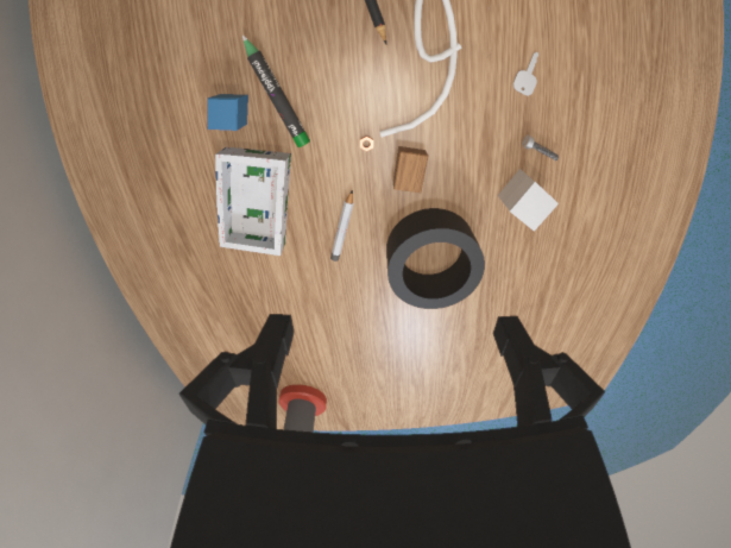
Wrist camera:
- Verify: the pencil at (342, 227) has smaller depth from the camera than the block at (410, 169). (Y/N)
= N
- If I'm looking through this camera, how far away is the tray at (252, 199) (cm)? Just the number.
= 35.2
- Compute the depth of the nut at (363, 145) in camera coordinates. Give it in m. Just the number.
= 0.315
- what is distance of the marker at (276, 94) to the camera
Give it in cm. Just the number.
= 27.4
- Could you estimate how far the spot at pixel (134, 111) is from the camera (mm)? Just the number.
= 284
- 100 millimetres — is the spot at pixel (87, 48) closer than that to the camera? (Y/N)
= N
